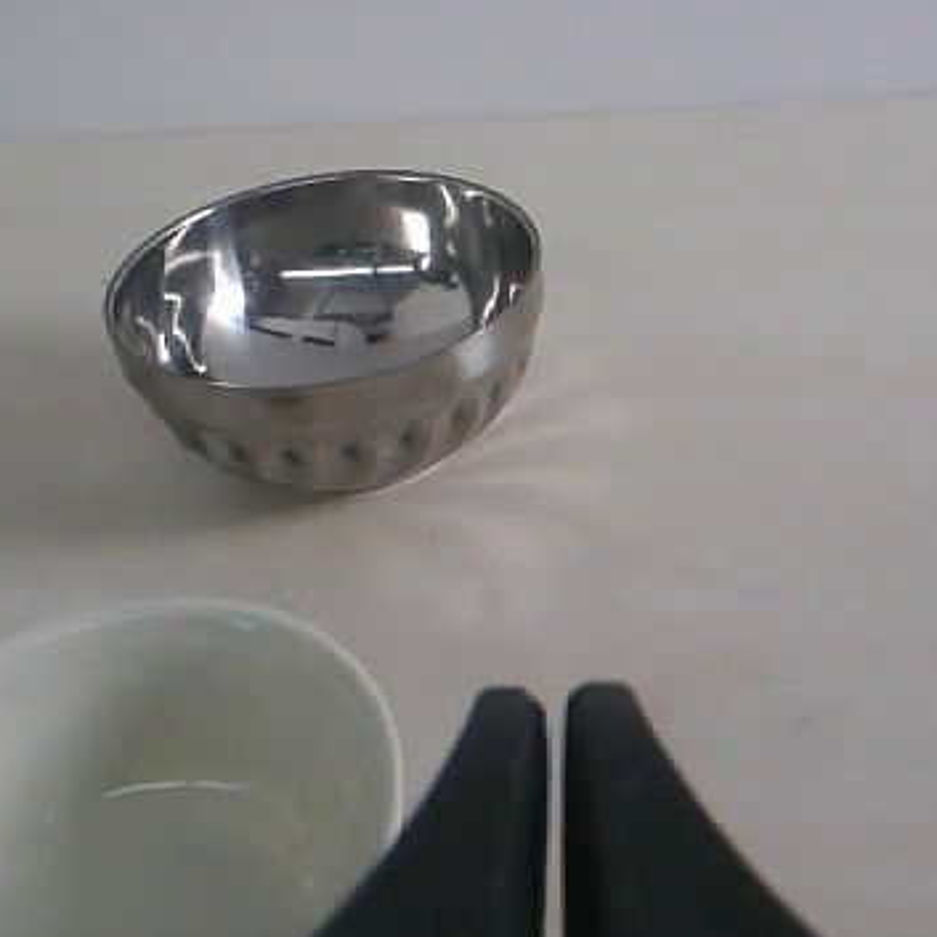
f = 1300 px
How far are the gripper fingertips from the white bowl at pixel 67,866?
Options: 9.7 cm | 15.0 cm | 35.9 cm | 23.2 cm
23.2 cm
In this wrist-cam shot, is the dimpled steel bowl at pixel 333,325 right of the fingers?
Options: Yes | No
No
How far must you still advance to be level with the dimpled steel bowl at pixel 333,325?
Options: 64.0 cm | 32.5 cm | 45.6 cm
32.5 cm
